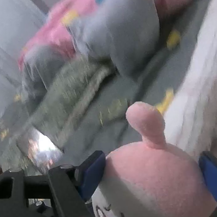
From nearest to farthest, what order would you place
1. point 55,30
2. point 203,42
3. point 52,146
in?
point 203,42 → point 52,146 → point 55,30

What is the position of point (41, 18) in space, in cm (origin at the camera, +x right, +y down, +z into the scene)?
(-99.3, -126.3, 309.5)

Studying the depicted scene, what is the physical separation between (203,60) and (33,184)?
352mm

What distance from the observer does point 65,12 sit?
1371 millimetres

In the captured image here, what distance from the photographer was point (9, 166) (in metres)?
0.678

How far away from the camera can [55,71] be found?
3.008 feet

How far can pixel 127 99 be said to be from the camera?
51.1cm

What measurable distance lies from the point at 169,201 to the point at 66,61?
0.869 m

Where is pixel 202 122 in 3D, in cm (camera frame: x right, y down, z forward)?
(12.7, 1.9, 29.8)

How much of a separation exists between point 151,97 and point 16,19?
306.3 cm

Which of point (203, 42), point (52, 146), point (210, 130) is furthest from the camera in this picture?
point (52, 146)

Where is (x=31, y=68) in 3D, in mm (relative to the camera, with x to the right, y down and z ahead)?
(-322, -160, 925)

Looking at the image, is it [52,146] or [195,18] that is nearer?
[195,18]

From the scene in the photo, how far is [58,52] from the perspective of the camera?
0.922m

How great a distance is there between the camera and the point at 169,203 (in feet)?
0.338

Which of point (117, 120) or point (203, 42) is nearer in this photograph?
point (203, 42)

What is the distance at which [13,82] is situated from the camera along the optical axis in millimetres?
2922

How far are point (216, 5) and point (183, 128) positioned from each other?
0.332 meters

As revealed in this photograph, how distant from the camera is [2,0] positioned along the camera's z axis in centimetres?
276.2

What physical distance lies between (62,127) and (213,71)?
1.414 ft

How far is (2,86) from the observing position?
111.86 inches

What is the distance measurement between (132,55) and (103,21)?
0.351 feet

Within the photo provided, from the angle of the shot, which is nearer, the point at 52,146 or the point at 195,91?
the point at 195,91
